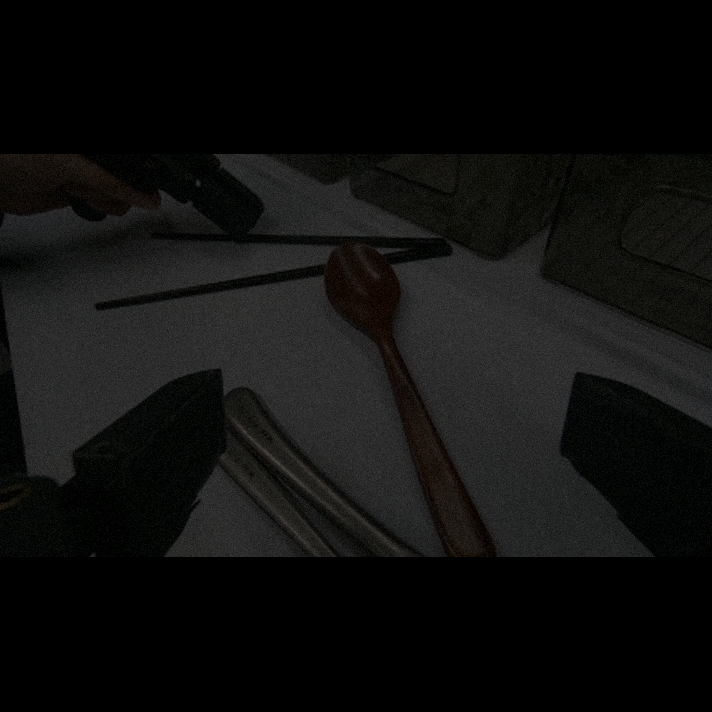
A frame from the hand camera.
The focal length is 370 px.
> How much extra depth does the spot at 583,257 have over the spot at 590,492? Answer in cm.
The spot at 583,257 sits 5.4cm further back.
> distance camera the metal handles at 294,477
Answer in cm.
Close to 14.3cm.
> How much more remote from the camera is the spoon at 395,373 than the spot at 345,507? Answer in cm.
I'd say 3.3cm.
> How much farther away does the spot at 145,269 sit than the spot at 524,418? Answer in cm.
The gap is 12.4cm.
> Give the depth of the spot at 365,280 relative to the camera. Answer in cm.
Estimated at 19.6cm.
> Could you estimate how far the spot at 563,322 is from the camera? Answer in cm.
Looks like 18.3cm.
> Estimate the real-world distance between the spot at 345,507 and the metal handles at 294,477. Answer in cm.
roughly 2.3cm
